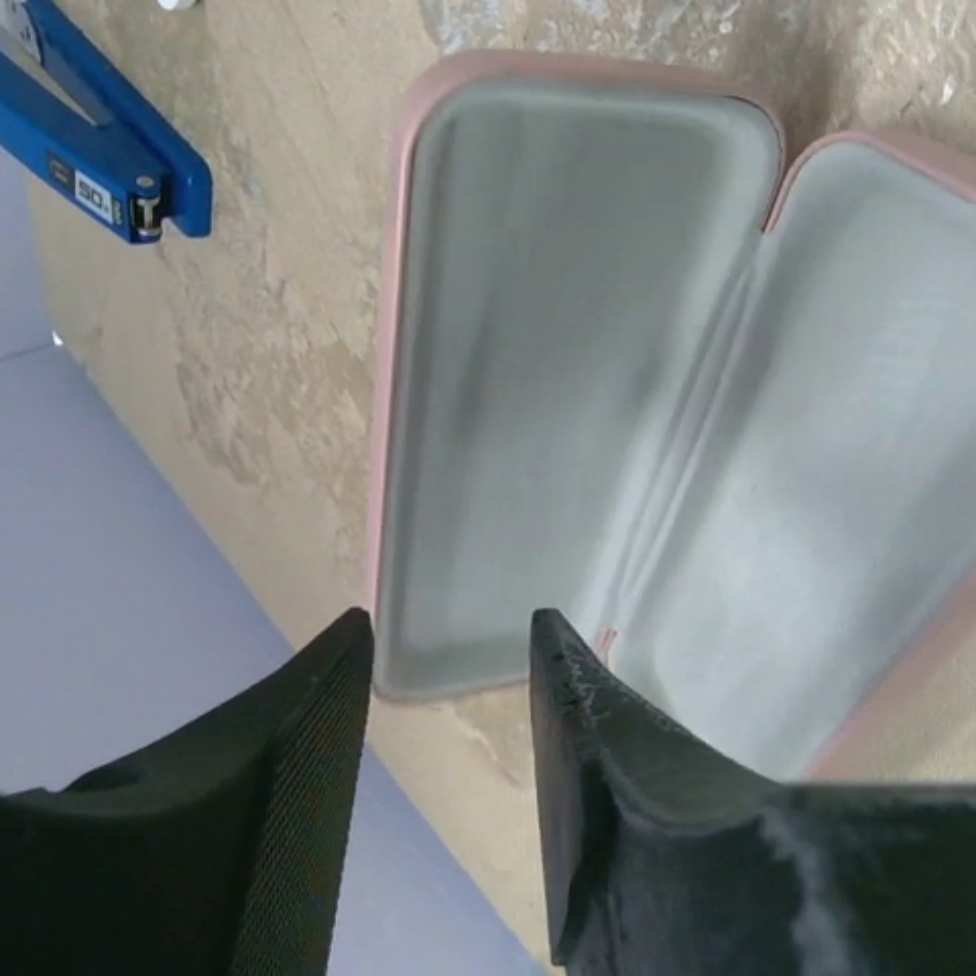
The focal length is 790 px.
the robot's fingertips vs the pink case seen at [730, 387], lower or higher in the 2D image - lower
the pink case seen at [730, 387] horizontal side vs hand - right
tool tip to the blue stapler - 25.5 centimeters
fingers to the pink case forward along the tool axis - 5.5 centimeters
